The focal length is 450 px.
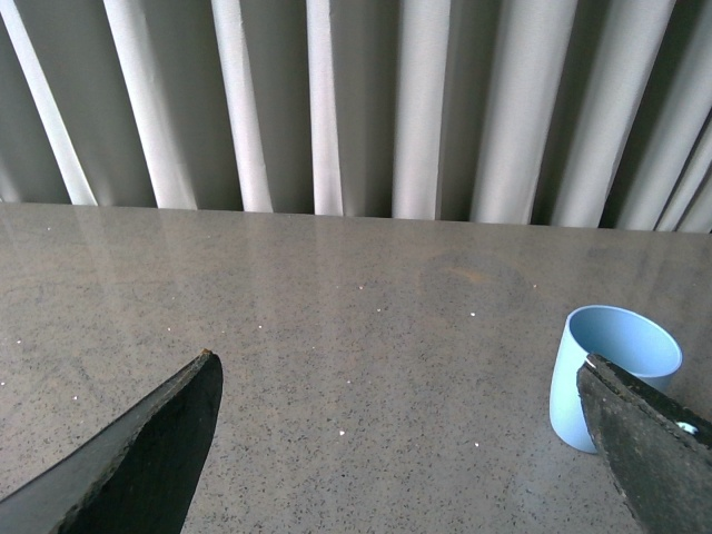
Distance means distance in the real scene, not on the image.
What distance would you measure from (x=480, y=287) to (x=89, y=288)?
49.7 centimetres

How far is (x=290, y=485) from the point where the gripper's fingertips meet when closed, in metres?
0.276

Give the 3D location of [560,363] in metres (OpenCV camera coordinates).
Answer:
(0.163, 0.072, 0.352)

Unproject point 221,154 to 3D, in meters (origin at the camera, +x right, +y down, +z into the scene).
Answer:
(-0.221, -0.197, 0.733)

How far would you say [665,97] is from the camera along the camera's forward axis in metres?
0.616

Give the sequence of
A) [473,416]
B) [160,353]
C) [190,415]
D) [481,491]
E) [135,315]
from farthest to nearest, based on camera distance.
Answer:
[135,315] > [160,353] > [473,416] > [481,491] > [190,415]

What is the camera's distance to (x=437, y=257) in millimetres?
637

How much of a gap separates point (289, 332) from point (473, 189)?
419 mm

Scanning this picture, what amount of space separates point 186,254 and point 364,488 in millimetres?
436

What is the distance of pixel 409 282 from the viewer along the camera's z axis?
22.82 inches

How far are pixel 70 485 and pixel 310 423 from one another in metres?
0.337

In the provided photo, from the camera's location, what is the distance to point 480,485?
336 millimetres

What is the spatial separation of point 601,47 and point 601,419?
0.663m

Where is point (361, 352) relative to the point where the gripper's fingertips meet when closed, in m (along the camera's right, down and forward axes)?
(-0.003, 0.061, 0.360)

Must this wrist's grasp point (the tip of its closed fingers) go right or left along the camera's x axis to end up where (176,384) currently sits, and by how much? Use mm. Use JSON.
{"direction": "left", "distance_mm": 43}

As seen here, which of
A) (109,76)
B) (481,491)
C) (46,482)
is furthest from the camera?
(109,76)

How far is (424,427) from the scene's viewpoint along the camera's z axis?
381mm

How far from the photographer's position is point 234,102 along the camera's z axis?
0.640 metres

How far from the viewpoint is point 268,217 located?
74.6 cm

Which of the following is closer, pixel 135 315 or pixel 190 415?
pixel 190 415

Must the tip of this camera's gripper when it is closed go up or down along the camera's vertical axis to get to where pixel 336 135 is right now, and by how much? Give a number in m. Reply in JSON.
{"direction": "up", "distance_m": 0.220}

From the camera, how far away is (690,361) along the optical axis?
45.5 centimetres

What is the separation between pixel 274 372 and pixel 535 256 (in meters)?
0.418

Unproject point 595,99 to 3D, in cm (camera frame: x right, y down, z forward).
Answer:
(34.0, -24.5, 62.2)

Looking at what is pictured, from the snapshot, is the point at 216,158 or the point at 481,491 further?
the point at 216,158

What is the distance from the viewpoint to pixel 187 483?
0.280ft

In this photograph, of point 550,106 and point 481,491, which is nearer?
point 481,491
